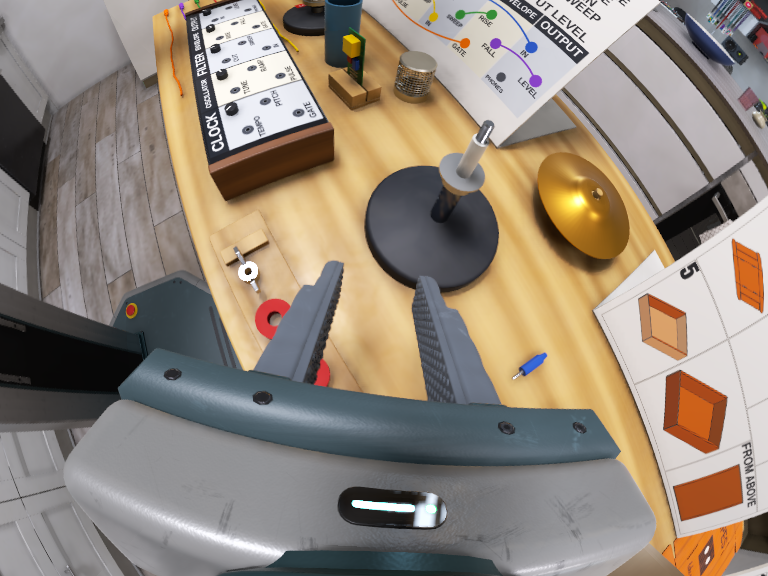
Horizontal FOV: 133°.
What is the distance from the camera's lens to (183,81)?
0.369 meters

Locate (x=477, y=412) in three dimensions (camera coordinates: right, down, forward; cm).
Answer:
(2.4, 3.1, 7.7)

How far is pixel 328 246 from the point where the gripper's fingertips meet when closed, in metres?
0.129

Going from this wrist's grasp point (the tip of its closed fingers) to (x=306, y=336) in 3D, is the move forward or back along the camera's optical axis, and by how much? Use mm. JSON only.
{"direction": "back", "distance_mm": 93}

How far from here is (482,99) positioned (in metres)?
0.374

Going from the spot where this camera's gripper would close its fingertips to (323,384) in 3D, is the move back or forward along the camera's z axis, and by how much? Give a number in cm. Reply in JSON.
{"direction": "forward", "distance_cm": 5.7}

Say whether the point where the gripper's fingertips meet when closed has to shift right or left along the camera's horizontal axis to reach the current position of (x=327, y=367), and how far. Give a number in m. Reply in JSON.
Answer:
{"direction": "left", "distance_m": 0.044}

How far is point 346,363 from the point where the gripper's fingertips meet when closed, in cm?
11.1

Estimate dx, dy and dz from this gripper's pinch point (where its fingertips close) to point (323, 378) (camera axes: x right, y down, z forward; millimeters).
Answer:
(-47, 77, 58)

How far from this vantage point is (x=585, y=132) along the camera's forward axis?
0.433 m

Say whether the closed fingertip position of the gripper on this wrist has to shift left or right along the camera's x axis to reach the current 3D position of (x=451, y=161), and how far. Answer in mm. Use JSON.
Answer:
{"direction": "right", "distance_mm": 57}

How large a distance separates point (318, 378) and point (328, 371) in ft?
0.034

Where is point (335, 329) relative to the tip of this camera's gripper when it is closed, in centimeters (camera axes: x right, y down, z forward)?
(-4.1, 3.9, 8.9)

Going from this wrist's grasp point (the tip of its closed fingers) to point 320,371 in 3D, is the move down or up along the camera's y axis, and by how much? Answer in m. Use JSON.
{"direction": "down", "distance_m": 0.071}

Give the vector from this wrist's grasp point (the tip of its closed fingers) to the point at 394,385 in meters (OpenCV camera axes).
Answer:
(0.013, 0.089, 0.081)

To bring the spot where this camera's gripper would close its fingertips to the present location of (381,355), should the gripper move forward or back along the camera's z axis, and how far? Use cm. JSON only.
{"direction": "forward", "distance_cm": 8.7}

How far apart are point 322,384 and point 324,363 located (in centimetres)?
1.8

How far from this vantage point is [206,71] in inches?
12.41

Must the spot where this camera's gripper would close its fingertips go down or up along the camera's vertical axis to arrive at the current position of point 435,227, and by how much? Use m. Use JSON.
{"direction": "up", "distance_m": 0.056}
